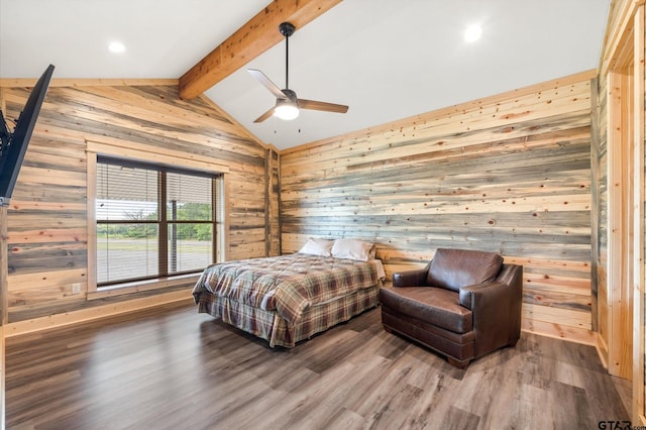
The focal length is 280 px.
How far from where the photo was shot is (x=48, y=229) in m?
3.18

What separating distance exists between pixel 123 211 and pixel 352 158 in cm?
345

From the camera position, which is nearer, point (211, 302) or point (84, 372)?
point (84, 372)

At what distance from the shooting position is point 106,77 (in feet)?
11.6

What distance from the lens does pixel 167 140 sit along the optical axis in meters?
4.16

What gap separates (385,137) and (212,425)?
390 centimetres

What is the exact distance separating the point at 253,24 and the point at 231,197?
280cm

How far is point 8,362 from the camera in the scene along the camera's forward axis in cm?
241

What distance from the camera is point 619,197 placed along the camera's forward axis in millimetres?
2182

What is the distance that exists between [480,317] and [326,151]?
141 inches

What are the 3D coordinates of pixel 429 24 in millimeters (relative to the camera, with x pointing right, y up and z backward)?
(991, 1770, -2627)

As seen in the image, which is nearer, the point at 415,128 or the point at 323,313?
the point at 323,313

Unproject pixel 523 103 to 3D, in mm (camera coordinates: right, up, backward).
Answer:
(2215, 1233, -3121)

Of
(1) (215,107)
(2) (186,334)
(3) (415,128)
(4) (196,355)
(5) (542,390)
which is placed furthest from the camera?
(1) (215,107)

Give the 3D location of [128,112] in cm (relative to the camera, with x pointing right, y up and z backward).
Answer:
(-261, 138, -379)

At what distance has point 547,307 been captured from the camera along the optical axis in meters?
2.94

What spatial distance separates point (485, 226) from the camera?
3.34m

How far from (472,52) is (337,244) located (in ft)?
9.56

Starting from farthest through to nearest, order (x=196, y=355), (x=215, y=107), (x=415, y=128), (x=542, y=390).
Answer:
(x=215, y=107) > (x=415, y=128) > (x=196, y=355) > (x=542, y=390)

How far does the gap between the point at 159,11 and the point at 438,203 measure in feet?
11.9

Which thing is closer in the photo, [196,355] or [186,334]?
[196,355]

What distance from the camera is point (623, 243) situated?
2.17m

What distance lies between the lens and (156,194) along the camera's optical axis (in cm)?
420
